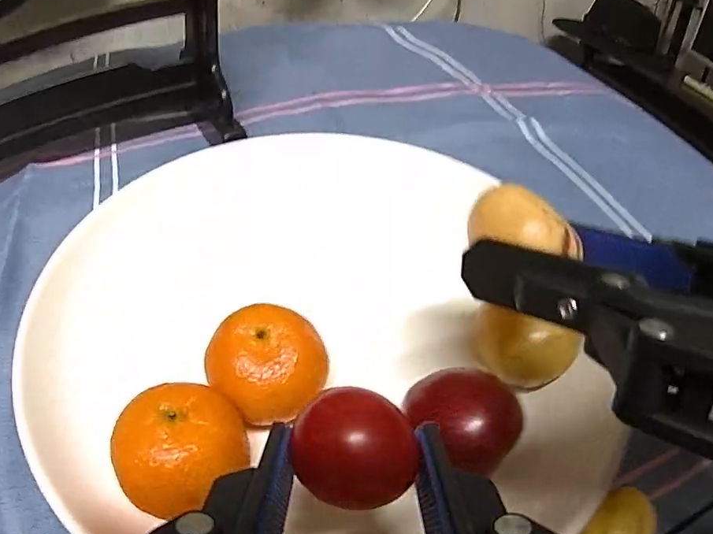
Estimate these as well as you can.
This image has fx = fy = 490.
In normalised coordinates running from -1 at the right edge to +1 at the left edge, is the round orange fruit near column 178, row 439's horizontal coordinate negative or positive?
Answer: positive
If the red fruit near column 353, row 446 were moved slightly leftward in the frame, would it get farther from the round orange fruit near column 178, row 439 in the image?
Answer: no
